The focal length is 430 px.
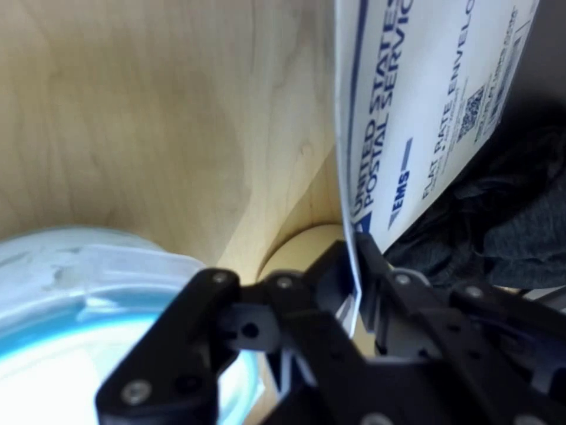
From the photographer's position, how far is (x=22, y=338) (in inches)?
4.96

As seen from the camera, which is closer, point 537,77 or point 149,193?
point 149,193

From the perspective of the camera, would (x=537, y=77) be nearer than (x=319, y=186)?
No

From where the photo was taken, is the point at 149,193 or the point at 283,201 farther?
the point at 283,201

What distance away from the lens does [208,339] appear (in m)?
0.099

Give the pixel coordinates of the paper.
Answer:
(416, 112)

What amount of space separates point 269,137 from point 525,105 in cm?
21.4

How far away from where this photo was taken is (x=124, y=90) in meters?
0.181

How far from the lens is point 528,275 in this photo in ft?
1.241

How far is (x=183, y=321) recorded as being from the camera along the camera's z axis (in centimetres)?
10.4

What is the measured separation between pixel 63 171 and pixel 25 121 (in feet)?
0.088

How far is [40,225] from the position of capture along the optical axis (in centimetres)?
19.5

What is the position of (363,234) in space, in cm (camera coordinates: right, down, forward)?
(3.0, 0.8, 16.3)

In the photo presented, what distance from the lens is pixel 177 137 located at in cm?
20.7

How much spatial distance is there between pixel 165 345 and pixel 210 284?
0.027 metres

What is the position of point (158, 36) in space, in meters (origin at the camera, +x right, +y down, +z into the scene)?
(-0.051, -0.073, 0.177)

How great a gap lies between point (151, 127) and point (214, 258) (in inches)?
3.91

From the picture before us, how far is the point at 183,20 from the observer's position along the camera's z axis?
17.8 centimetres
